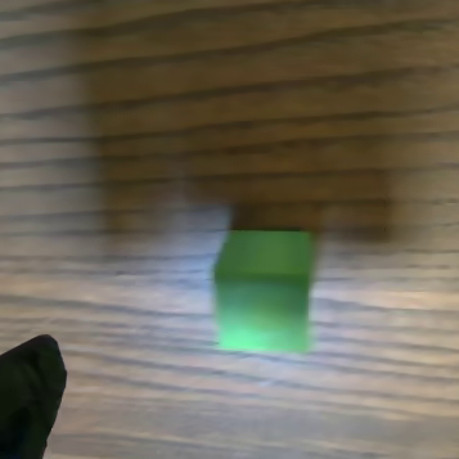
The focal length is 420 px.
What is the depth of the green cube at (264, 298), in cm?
12.2
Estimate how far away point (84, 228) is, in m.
0.140
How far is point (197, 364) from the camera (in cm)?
15.5
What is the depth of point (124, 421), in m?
0.167
